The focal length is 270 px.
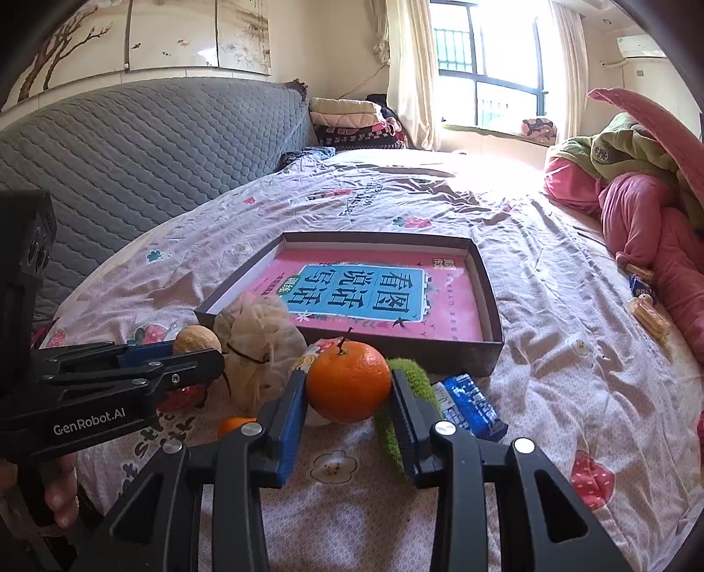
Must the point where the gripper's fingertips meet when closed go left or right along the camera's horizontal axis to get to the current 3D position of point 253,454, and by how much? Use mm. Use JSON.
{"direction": "left", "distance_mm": 29}

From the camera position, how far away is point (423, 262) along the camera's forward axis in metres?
0.368

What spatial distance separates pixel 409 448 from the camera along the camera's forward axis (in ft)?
0.238

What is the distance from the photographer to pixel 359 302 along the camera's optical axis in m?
0.301

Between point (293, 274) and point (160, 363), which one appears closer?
point (160, 363)

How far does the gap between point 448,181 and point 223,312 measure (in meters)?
0.728

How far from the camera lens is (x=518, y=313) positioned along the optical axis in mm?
265

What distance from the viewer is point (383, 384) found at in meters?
0.104

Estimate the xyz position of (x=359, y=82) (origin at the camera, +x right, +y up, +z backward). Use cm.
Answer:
(10.4, 227.4, -201.3)

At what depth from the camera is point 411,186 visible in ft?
2.270

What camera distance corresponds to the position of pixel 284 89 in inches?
49.98

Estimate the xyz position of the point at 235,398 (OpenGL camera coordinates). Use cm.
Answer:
(-8.3, -6.6, -17.7)

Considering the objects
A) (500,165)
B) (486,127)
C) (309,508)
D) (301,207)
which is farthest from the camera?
(486,127)

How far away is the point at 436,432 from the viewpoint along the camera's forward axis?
7.2 centimetres

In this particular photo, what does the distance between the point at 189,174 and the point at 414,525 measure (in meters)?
1.080

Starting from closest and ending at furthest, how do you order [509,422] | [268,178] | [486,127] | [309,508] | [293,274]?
[309,508]
[509,422]
[293,274]
[268,178]
[486,127]

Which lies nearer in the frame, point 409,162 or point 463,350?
point 463,350

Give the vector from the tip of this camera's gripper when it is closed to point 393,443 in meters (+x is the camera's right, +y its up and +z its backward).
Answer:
(0.027, -0.050, -0.027)

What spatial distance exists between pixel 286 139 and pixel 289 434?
1.630m

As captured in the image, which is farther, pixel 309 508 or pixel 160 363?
pixel 309 508

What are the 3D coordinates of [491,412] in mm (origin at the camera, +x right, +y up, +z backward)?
(94, -70, -152)

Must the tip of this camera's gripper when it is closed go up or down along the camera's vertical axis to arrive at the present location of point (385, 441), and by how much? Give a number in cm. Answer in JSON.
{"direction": "down", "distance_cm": 5.2}

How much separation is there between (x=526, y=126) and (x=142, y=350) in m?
3.200

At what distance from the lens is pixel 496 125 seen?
2474 mm

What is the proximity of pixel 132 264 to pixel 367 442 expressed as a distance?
55.7 centimetres

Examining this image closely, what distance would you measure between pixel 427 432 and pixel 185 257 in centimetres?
52.5

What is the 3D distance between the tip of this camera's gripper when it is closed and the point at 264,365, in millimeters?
86
